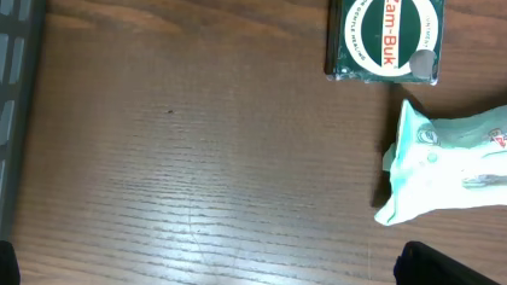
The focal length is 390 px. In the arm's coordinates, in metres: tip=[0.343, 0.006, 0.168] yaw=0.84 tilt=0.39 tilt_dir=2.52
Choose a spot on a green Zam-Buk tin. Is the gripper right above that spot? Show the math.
Green Zam-Buk tin: at (386, 12)
Where the gripper would land: (213, 157)
Error right in the picture ≈ 0.102 m
Error up in the picture ≈ 0.093 m
Picture right, in the arm's axes = (cos(yaw), sin(yaw)) = (cos(0.84), sin(0.84)) = (0.667, 0.745)
Picture up, in the arm's axes = (-sin(yaw), cos(yaw)) = (-0.745, 0.667)
Move = error right * picture right + error up * picture up = 0.102 * (0.667, 0.745) + 0.093 * (-0.745, 0.667) = (-0.001, 0.138) m
Target = tip + move = (0.343, 0.006) + (-0.001, 0.138) = (0.342, 0.144) m
Distance to move = sqrt((-0.001)^2 + 0.138^2) = 0.138 m
Lined up (within 0.02 m)? 0.138 >= 0.02, so no
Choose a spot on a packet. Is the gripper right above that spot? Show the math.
Packet: at (499, 156)
Where the gripper would land: (213, 157)
Error right in the picture ≈ 0.165 m
Error up in the picture ≈ 0.009 m
Picture right, in the arm's axes = (cos(yaw), sin(yaw)) = (cos(0.84), sin(0.84)) = (0.667, 0.745)
Picture up, in the arm's axes = (-sin(yaw), cos(yaw)) = (-0.745, 0.667)
Move = error right * picture right + error up * picture up = 0.165 * (0.667, 0.745) + 0.009 * (-0.745, 0.667) = (0.103, 0.129) m
Target = tip + move = (0.343, 0.006) + (0.103, 0.129) = (0.446, 0.135) m
Distance to move = sqrt(0.103^2 + 0.129^2) = 0.165 m
Lined up (within 0.02 m)? 0.165 >= 0.02, so no
